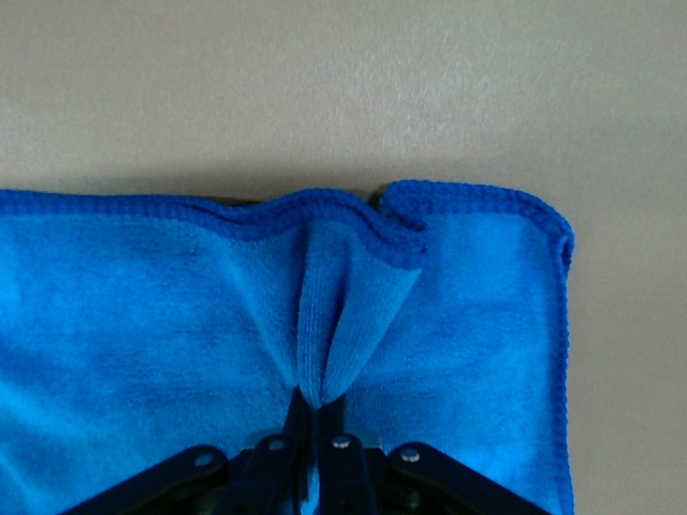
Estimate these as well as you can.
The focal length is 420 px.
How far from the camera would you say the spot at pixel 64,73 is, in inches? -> 5.2 in
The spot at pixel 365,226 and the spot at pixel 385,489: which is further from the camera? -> the spot at pixel 365,226
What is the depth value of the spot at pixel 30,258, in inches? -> 5.5 in
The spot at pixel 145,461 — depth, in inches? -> 6.1 in
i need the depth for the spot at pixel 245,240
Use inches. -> 5.4 in
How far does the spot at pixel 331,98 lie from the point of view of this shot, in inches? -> 5.3 in
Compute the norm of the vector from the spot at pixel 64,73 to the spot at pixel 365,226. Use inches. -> 4.3 in
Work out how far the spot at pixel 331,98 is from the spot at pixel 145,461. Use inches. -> 5.8 in
